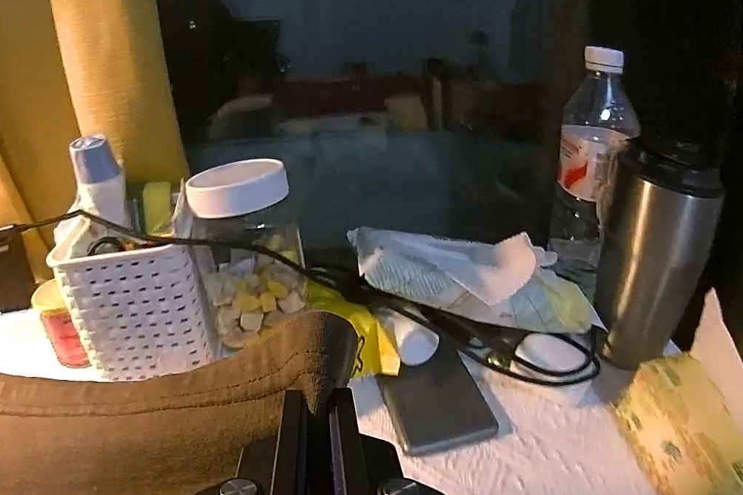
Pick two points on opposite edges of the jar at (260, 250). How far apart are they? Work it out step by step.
True size ≈ 6.6 cm
Opposite edges: (198, 263), (300, 242)
Size in pixels = √((300 − 198)² + (263 − 242)²) = 104 px
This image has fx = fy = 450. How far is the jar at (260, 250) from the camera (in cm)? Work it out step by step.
Distance = focal length × true size ÷ size in pixels = 450 × 6.6 ÷ 104 = 28.6 cm
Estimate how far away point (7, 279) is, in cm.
34.4
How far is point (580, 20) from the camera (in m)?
0.444
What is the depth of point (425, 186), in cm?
53.8
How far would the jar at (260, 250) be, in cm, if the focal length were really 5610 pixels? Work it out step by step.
Distance = focal length × true size ÷ size in pixels = 5610 × 6.6 ÷ 104 = 356.0 cm
